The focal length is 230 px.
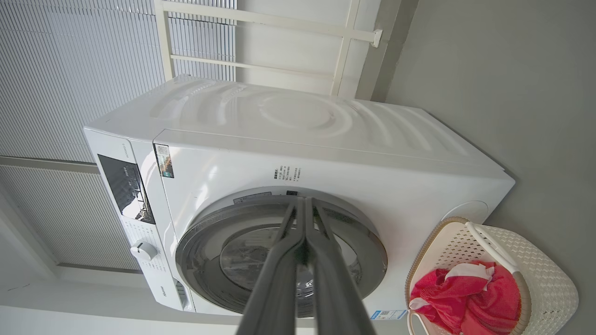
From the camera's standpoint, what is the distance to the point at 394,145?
0.490 metres

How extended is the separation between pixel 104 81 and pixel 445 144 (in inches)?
62.56

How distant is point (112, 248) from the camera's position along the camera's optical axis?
72.69 inches

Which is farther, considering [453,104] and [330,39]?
[330,39]

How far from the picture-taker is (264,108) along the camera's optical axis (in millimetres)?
576

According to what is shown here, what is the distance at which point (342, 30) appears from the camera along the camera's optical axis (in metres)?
1.027

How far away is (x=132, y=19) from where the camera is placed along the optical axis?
1.056m

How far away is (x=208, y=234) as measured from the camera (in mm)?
450

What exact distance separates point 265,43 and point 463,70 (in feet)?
2.872

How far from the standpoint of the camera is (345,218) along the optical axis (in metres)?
0.426

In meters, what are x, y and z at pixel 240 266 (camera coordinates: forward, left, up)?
(0.582, 0.147, -0.259)

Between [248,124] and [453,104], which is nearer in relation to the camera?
[248,124]

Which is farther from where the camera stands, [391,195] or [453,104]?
[453,104]

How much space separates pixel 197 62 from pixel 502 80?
1.236 meters

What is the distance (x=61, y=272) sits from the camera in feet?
6.301

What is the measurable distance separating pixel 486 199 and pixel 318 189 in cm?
34.5

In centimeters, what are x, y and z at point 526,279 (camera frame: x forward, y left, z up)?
(31.0, -32.8, -16.3)

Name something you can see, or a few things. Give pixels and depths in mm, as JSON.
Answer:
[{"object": "red clothes", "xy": [470, 298], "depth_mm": 421}, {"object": "cream basket", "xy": [535, 270], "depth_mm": 327}, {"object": "washing machine", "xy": [326, 153], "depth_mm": 426}]
